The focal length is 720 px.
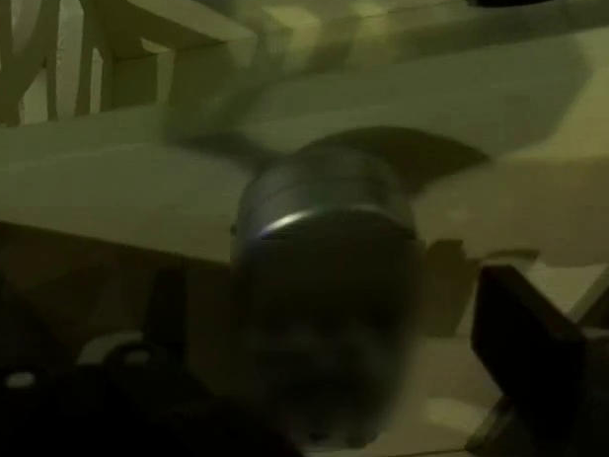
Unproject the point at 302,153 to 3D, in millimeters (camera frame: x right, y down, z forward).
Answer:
(-1, -16, 152)

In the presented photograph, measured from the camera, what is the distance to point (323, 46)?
1.676 ft

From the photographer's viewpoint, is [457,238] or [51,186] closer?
[51,186]

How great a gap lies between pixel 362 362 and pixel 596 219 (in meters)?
0.07

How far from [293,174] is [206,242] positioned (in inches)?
1.61

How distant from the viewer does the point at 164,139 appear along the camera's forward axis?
14.8cm

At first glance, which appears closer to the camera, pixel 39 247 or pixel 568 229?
pixel 39 247

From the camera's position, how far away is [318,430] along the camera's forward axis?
0.23 m

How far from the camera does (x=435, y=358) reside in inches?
9.88

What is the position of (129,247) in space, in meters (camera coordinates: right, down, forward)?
(-0.044, 0.005, 0.177)

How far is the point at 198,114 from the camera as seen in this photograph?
0.15 metres

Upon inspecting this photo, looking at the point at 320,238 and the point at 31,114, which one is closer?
the point at 320,238

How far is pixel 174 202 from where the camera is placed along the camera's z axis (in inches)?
6.46

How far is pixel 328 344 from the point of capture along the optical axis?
7.14 inches

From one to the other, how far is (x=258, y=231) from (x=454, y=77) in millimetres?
50

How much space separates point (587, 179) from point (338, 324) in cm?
6.6

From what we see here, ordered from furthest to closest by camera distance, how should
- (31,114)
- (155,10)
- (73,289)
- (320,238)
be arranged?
(155,10)
(31,114)
(73,289)
(320,238)

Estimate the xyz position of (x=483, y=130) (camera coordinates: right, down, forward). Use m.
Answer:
(0.037, -0.021, 0.158)

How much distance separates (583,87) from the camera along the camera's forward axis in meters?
0.15

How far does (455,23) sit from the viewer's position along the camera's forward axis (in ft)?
1.67

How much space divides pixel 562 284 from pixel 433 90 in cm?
9.4

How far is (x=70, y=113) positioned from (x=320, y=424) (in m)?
0.26

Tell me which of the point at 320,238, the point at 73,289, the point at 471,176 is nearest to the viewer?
the point at 320,238
